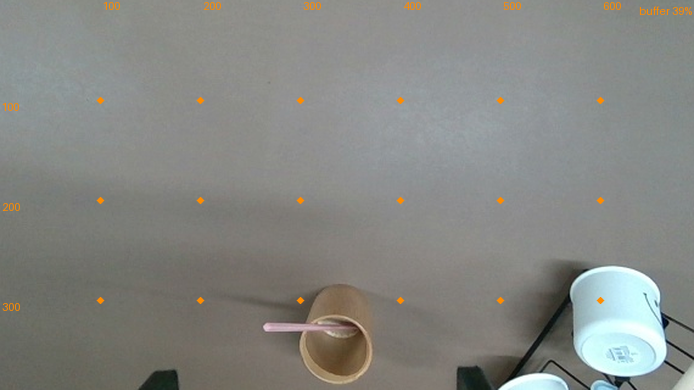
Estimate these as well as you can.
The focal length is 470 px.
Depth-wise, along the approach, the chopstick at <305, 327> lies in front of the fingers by 0.330 metres.
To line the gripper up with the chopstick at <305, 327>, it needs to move 0.034 metres left.
